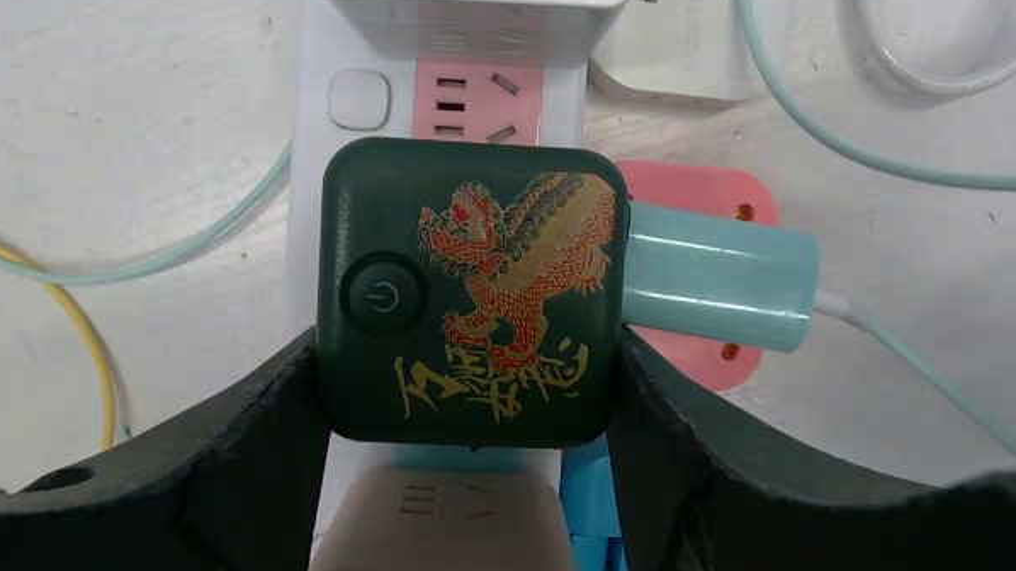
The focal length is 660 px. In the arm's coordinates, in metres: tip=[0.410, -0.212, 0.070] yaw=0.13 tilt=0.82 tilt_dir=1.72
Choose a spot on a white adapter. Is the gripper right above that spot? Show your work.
White adapter: pixel (675, 46)
Spot straight below the gripper: (474, 335)
Error right in the image ≈ 0.058 m
Error up in the image ≈ 0.078 m
Image right, in the arm's axes = (cos(yaw), sin(yaw)) = (cos(0.13), sin(0.13)) = (0.992, 0.130)
Image up, in the arm's axes = (-sin(yaw), cos(yaw)) = (-0.130, 0.992)
Move = error right × image right + error up × image up = 0.058 × (0.992, 0.130) + 0.078 × (-0.130, 0.992) = (0.047, 0.085) m
Target = tip + move = (0.410, -0.212) + (0.047, 0.085) = (0.457, -0.127) m
Distance to move = √(0.047² + 0.085²) = 0.097 m
Lined up (within 0.02 m)? 0.097 ≥ 0.02, so no
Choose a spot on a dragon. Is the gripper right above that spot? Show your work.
Dragon: pixel (524, 254)
Spot straight below the gripper: (474, 335)
Error right in the image ≈ 0.011 m
Error up in the image ≈ 0.021 m
Image right, in the arm's axes = (cos(yaw), sin(yaw)) = (cos(0.13), sin(0.13)) = (0.992, 0.130)
Image up, in the arm's axes = (-sin(yaw), cos(yaw)) = (-0.130, 0.992)
Move = error right × image right + error up × image up = 0.011 × (0.992, 0.130) + 0.021 × (-0.130, 0.992) = (0.008, 0.022) m
Target = tip + move = (0.410, -0.212) + (0.008, 0.022) = (0.418, -0.190) m
Distance to move = √(0.008² + 0.022²) = 0.023 m
Lined up (within 0.02 m)? 0.023 ≥ 0.02, so no
